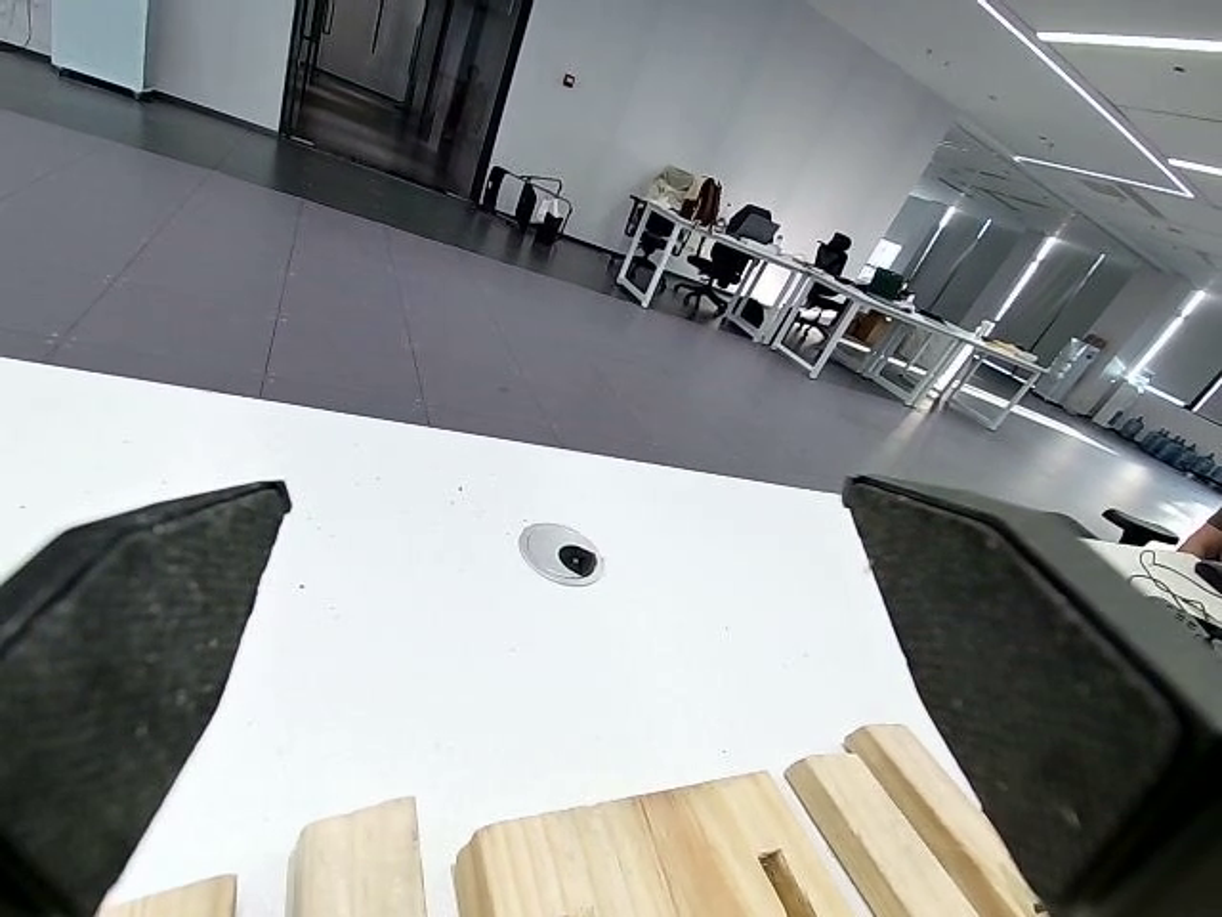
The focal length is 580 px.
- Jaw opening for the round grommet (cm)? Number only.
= 6.1
